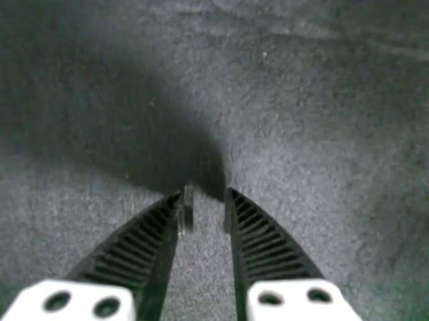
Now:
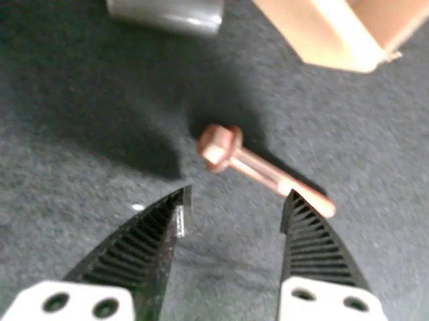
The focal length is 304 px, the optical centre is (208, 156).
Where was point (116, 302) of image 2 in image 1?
on the gripper
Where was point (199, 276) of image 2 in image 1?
out of view
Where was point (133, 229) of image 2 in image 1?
on the gripper
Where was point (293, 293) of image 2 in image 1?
on the gripper
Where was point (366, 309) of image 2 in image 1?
on the gripper
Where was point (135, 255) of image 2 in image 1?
on the gripper
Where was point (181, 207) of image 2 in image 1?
moved
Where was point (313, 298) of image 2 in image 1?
on the gripper
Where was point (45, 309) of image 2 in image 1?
on the gripper
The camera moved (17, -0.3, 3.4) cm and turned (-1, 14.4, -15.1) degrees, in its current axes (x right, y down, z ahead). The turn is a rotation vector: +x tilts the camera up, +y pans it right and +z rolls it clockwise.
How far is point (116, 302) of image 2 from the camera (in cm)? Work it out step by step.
Same point in image 1: it moves with the camera, so can't triangulate
Depth ≈ 7.0 cm
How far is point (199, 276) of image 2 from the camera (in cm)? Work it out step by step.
Same point in image 1: out of view, so can't triangulate
Depth ≈ 14.4 cm
